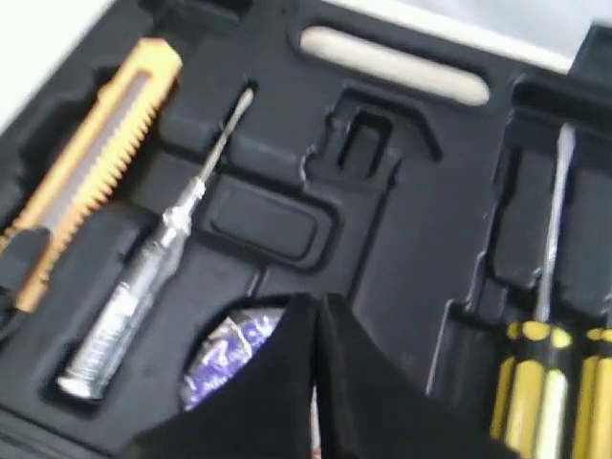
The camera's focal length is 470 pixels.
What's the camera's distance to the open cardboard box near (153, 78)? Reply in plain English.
I don't see the open cardboard box anywhere in the frame.
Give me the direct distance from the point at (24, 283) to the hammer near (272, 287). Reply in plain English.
I don't see a hammer.
How far into the scene is the point at (141, 34), counting from the camera? Reply in plain English.
215 mm or so.
How far is the point at (300, 278) from where the picture was taken? Reply in plain English.
That's 170 mm.
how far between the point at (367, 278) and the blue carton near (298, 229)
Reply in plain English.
There isn't a blue carton in this view.
